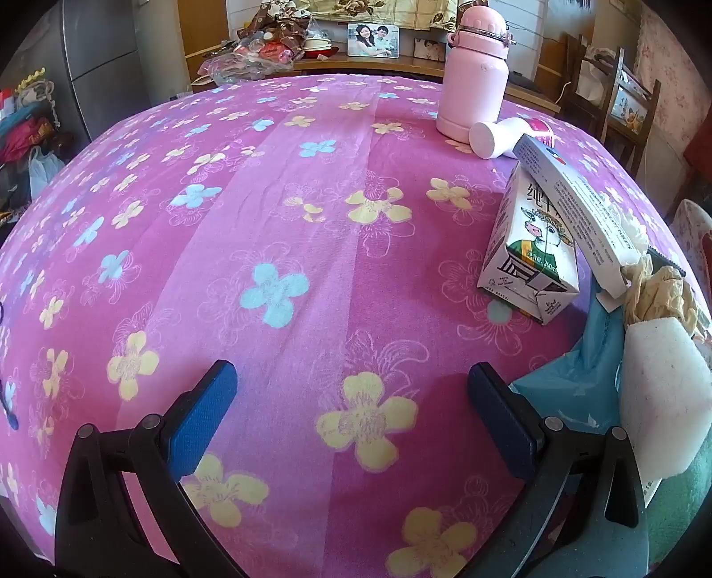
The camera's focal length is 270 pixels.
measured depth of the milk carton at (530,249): 108 mm
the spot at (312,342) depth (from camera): 124 mm
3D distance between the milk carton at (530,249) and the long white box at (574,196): 55 mm
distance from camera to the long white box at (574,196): 110 mm
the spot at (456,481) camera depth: 86 mm
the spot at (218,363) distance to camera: 103 mm
